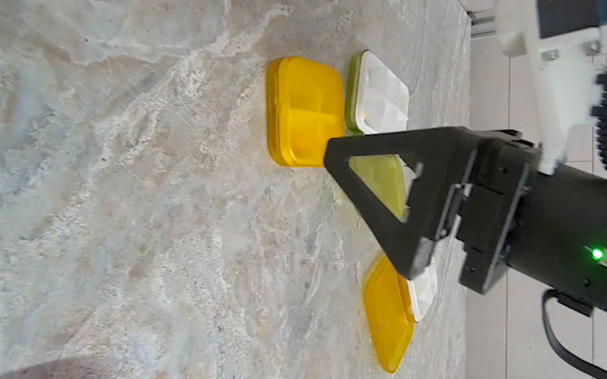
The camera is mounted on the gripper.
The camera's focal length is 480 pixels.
The actual distance between the point at column 452, row 59 and the point at column 325, row 59 is close to 31cm.
Taking depth into account, the point at column 408, row 219 and the point at column 332, row 355 are 20cm apart.
The range from the camera to the point at column 349, row 93 is 40cm.
Relative to the camera, the point at column 408, row 219 sits at a depth of 22cm.
Comparing the point at column 452, row 59 with the point at column 189, row 307, the nearer to the camera is the point at column 189, row 307.
From where the picture was taken, the point at column 200, row 247 is about 27cm away.
The distance from the camera to the point at column 332, row 355 is 38cm.
Relative to the camera, the point at column 325, row 59 sits at a depth of 37cm.
